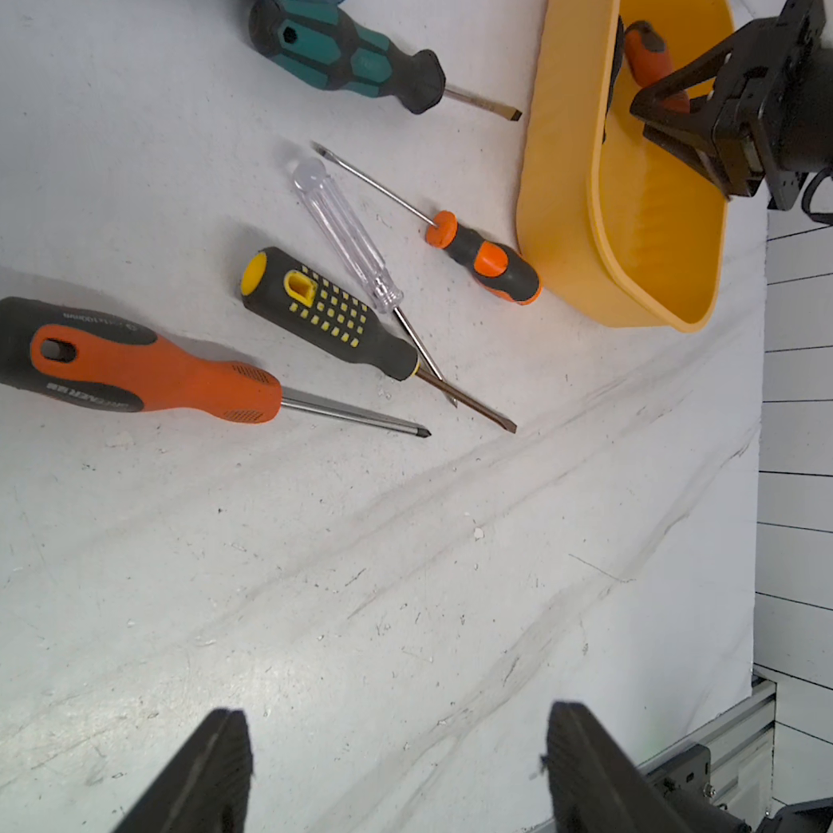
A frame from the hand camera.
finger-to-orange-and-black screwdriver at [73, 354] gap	5.6 in
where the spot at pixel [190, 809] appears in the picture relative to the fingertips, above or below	below
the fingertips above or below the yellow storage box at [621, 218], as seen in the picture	below
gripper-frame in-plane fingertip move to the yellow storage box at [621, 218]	7.1 in to the right, 1.3 in up
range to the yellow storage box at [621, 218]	16.1 in
